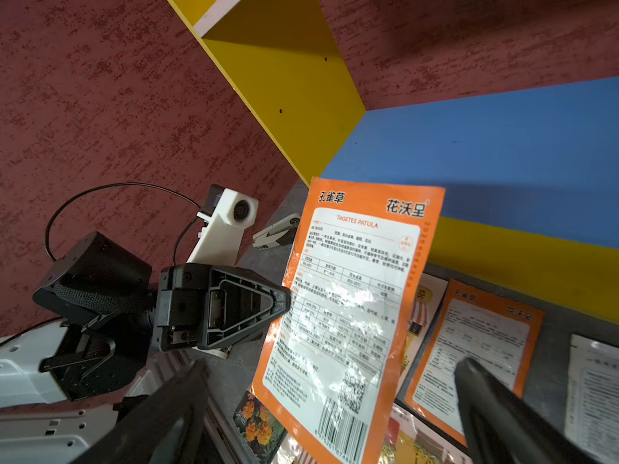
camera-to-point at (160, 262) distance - 689 mm
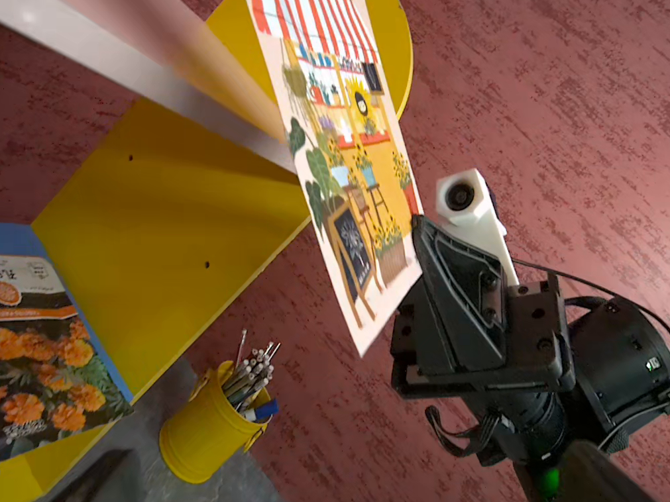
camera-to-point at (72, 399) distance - 362 mm
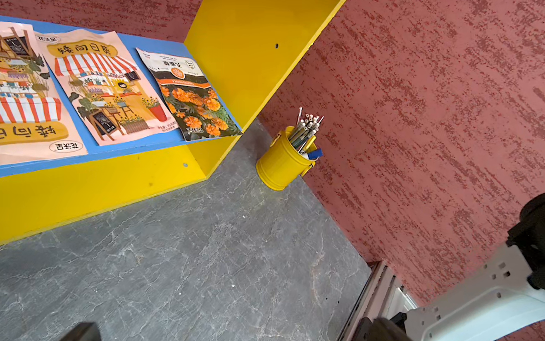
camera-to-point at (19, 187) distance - 314 mm
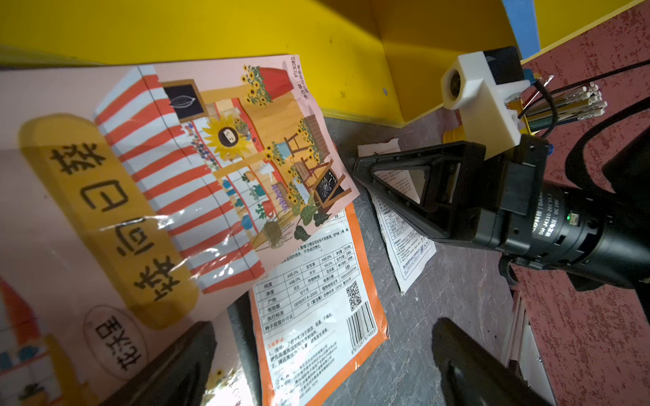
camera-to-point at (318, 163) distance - 170 mm
